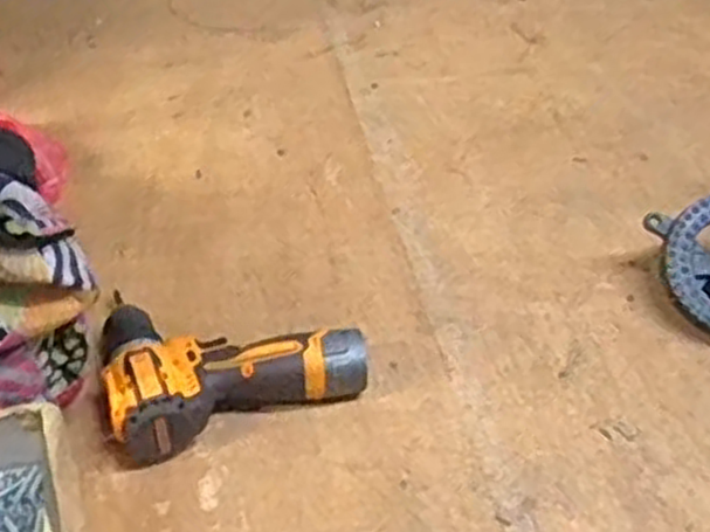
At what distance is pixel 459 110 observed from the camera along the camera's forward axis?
3.359 feet

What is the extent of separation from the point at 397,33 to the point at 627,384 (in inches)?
22.06

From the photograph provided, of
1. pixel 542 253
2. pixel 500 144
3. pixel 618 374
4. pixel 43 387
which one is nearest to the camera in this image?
pixel 43 387

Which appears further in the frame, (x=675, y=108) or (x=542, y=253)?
(x=675, y=108)

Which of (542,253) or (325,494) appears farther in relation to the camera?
(542,253)

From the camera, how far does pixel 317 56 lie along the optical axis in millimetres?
1080

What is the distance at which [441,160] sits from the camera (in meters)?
0.96

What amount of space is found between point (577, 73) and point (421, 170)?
269 millimetres

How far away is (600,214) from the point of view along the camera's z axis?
0.91m

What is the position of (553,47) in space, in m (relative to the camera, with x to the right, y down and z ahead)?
(0.250, -0.275, 1.114)

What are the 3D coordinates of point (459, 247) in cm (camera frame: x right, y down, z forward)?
(10.2, -1.8, 87.1)

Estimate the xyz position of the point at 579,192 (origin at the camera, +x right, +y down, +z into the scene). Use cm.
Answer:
(23.4, -7.7, 92.9)

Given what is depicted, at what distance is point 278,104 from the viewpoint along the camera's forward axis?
1.01 metres

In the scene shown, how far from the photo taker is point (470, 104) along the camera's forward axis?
3.390 feet

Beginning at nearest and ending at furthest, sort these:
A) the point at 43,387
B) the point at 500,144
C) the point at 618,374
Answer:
1. the point at 43,387
2. the point at 618,374
3. the point at 500,144

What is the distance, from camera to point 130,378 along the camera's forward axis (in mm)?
692

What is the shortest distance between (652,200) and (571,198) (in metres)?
0.09

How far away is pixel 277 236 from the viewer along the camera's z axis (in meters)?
0.88

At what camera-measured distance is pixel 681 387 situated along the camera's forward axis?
2.534ft

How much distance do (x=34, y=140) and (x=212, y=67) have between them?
0.865ft

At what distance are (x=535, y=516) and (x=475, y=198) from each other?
1.150 ft

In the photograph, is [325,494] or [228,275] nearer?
[325,494]

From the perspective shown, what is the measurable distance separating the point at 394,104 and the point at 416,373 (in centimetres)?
37.6
